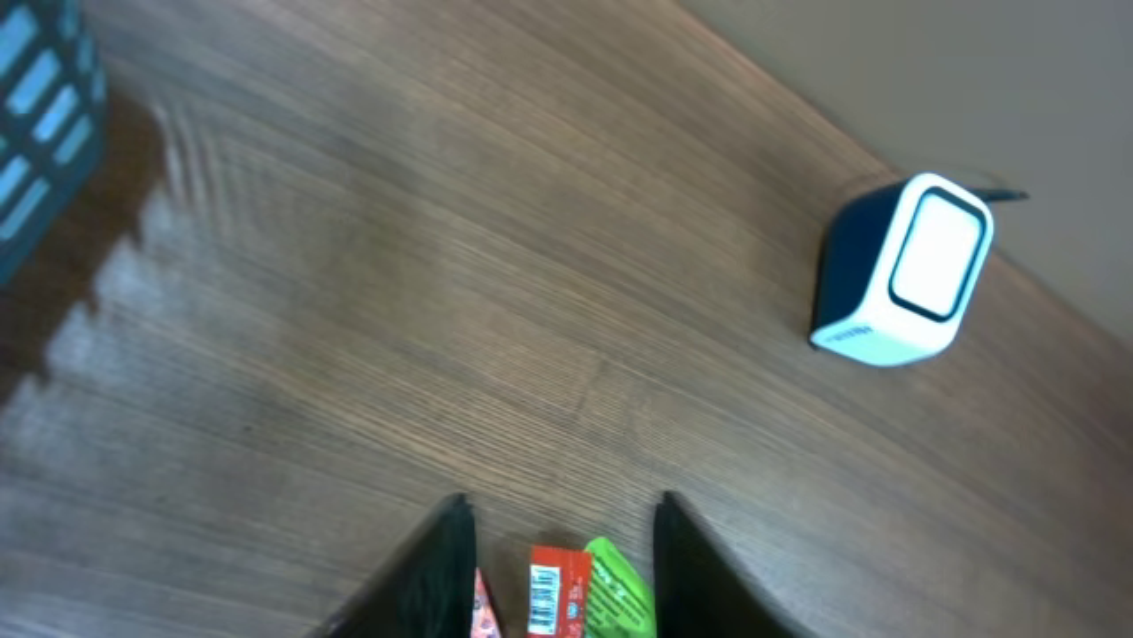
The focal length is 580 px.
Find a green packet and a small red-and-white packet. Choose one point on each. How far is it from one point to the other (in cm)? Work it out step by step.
Green packet: at (620, 599), depth ≈ 32.5 cm
Small red-and-white packet: at (560, 566), depth ≈ 31.2 cm
Difference across the image ≈ 4.2 cm
Depth difference = 32.5 − 31.2 = 1.3 cm
Total distance = √(difference across the image² + depth difference²) = √(4.2² + 1.3²) = 4.4 cm
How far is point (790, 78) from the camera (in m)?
0.468
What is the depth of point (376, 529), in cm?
29.9
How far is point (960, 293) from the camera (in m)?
0.404
